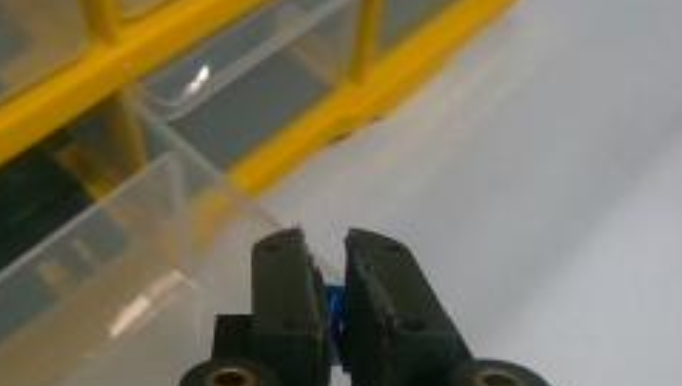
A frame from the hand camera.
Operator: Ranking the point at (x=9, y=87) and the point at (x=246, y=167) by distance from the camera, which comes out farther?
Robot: the point at (x=246, y=167)
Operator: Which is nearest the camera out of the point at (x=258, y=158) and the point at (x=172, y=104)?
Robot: the point at (x=172, y=104)
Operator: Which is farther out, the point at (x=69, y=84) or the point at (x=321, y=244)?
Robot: the point at (x=321, y=244)
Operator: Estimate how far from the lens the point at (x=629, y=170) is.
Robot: 0.323 metres
